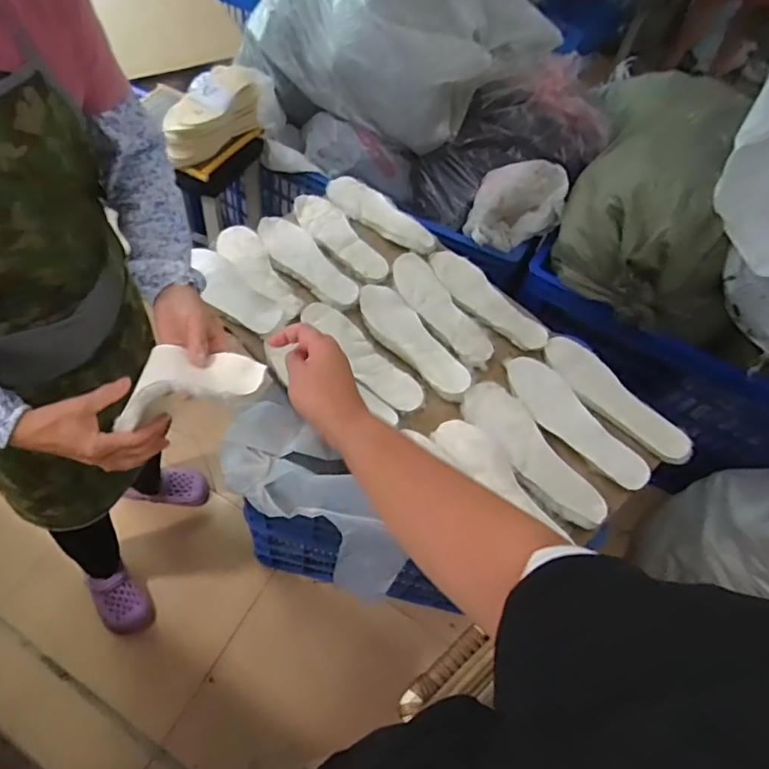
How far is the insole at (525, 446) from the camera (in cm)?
83.7
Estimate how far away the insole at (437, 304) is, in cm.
99.4
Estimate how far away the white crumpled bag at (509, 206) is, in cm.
119.9
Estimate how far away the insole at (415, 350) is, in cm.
95.0
